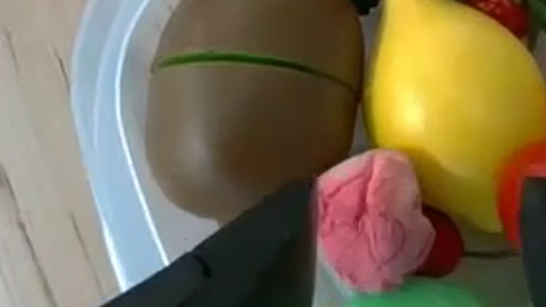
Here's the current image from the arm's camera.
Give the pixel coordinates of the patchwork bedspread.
I don't see any patchwork bedspread in this image.

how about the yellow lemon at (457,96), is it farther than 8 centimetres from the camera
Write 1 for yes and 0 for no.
1

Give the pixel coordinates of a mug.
The camera can't see the mug from here.

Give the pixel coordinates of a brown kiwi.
(252,86)

